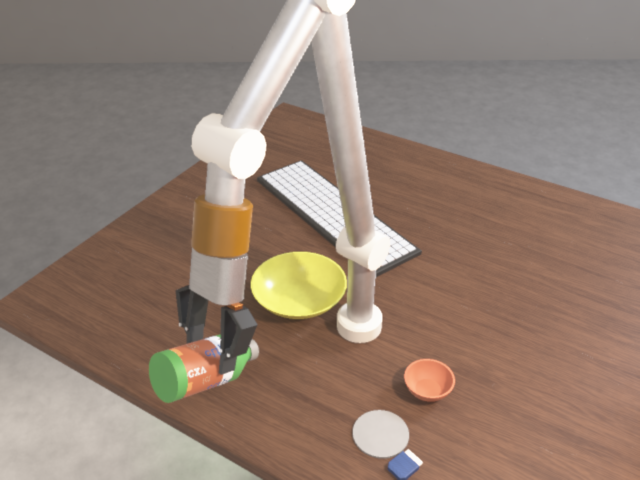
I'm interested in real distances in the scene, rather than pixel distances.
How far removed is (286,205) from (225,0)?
8.566 feet

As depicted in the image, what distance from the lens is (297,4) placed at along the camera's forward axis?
80.0 cm

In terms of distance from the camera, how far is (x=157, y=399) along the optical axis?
1159 millimetres

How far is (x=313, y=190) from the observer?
1608 millimetres

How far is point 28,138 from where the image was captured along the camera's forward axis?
11.092 ft

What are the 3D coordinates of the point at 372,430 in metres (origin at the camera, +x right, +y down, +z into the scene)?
(0.083, 0.301, 1.105)

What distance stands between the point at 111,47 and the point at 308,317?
3222 millimetres

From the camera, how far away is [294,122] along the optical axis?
1893 millimetres

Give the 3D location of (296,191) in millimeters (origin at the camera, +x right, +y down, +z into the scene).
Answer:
(-54, -111, 1605)

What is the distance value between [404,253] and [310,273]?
0.658 ft

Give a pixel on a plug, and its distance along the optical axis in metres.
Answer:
(404, 465), 1.048 metres

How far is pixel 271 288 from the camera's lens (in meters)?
1.356

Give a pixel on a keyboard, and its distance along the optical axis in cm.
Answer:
(326, 209), 154.9 cm

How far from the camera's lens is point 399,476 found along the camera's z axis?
1.035 m

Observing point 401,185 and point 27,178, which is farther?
point 27,178

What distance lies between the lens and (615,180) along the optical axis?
3088 millimetres

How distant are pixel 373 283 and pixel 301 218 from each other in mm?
390

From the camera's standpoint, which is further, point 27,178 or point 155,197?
point 27,178

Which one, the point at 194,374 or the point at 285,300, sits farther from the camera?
the point at 285,300
